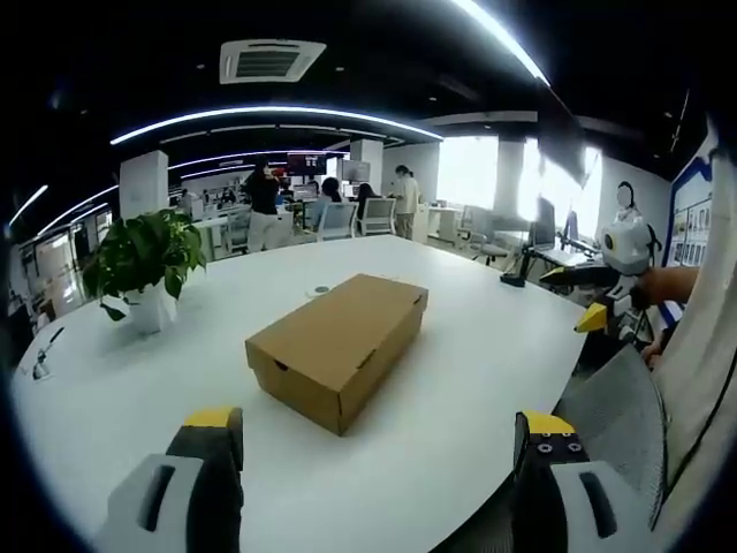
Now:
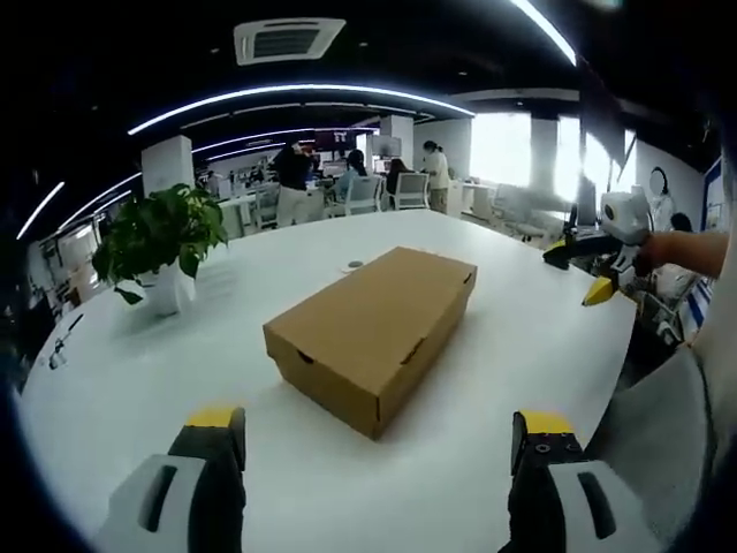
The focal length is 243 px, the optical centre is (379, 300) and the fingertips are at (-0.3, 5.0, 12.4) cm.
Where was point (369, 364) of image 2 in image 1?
[332, 368]
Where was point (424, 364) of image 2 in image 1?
[380, 372]
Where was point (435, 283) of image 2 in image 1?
[389, 305]
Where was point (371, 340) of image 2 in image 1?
[333, 351]
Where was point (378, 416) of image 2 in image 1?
[340, 411]
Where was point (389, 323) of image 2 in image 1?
[349, 337]
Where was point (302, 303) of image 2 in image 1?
[278, 322]
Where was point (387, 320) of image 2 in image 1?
[347, 336]
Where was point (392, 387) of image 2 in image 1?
[350, 387]
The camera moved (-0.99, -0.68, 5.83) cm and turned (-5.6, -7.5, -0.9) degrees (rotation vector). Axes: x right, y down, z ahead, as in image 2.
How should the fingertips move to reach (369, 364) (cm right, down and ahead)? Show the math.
In image 1: (332, 368)
Lens distortion: too large to triangulate
Estimated depth: about 20.5 cm
Right of the camera = (x - centre x) * depth / focal length = (369 - 379) * 20.5 / 243 = -0.8 cm
Down from the camera = (y - centre y) * depth / focal length = (364 - 300) * 20.5 / 243 = 5.4 cm
Offset = (right, down, depth) - fingertips = (-0.8, 5.4, 20.5) - (-0.3, 5.0, 12.4) = (-0.5, 0.4, 8.1) cm
Between the fingers? no
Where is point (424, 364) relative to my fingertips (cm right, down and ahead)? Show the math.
In image 1: (380, 372)
Lens distortion: small
Without the rotation = (380, 372) rotated by (5.6, 7.5, 0.9) degrees = (411, 348)
Parallax in y = 348 - 364 = -16 px
Pixels from centre = 348 - 300 = 48 px
Depth = (focal length * move down - pixels from centre * move ahead) / parallax = (243 * (-0.68) - 48 * 5.83) / (-16) = (-165.24 - 279.84) / (-16) = -445.08 / (-16) = 27.8 cm
Right of the camera: about 5.3 cm
Down from the camera: about 7.6 cm
Offset = (right, down, depth) - fingertips = (5.3, 7.6, 27.8) - (-0.3, 5.0, 12.4) = (5.6, 2.6, 15.4) cm
Between the fingers? no
